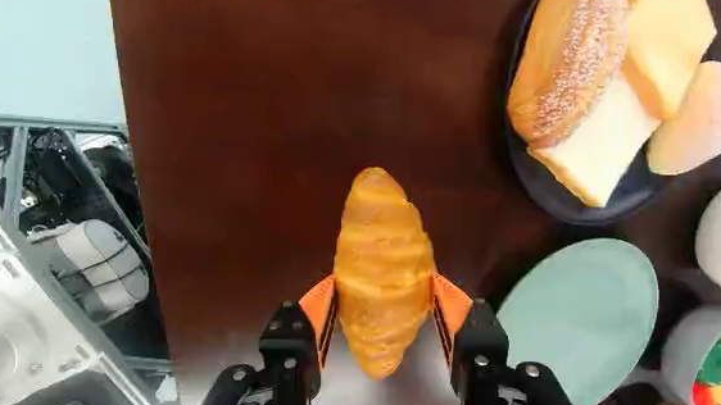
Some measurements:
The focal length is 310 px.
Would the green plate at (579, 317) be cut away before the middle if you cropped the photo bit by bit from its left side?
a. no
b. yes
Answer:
a
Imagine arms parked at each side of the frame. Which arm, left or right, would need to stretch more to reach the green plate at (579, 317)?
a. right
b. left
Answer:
b
